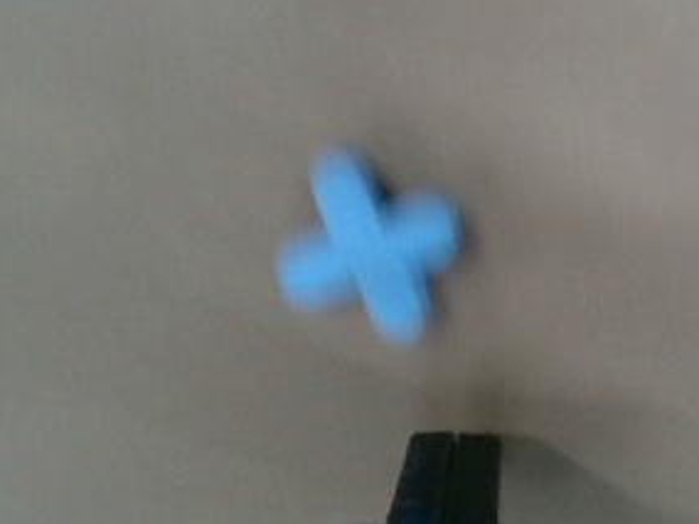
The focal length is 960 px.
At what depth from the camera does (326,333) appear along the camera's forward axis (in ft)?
0.535

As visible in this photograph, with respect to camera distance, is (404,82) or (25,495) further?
(25,495)

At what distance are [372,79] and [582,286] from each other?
1.84 inches

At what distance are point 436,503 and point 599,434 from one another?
3.3cm

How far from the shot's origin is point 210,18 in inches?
6.07

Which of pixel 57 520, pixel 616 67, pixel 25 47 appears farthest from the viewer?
pixel 57 520

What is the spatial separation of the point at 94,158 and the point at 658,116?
92mm

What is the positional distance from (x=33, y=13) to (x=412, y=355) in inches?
3.26

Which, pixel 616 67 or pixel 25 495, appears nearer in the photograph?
pixel 616 67

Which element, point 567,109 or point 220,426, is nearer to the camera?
point 567,109

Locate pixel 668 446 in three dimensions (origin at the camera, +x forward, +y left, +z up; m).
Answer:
(0.154, -0.052, -0.030)

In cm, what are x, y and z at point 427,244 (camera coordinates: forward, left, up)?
(14.9, -1.2, 0.3)

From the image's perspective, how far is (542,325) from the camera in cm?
15.4

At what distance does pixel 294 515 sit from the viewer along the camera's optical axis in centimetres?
17.3

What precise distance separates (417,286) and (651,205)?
0.039 m

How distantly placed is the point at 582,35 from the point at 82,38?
80 mm

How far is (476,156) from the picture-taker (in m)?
0.149

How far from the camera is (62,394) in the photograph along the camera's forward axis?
177 millimetres

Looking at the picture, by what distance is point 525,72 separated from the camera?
0.144 meters

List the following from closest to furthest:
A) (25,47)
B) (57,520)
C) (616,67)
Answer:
(616,67)
(25,47)
(57,520)

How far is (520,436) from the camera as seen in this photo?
0.159 m

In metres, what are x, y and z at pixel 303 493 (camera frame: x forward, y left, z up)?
(0.171, 0.007, -0.039)

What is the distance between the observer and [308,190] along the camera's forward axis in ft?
0.516
